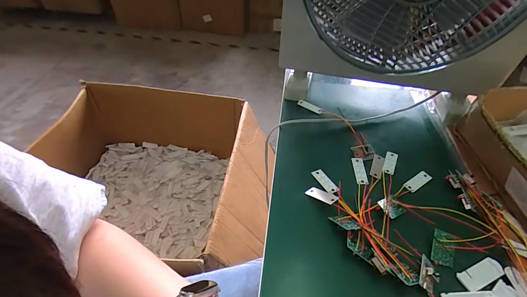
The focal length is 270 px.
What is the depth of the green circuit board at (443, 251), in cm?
30.3
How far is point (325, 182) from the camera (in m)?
0.37
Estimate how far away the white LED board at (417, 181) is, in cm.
37.5
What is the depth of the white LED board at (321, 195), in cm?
34.9
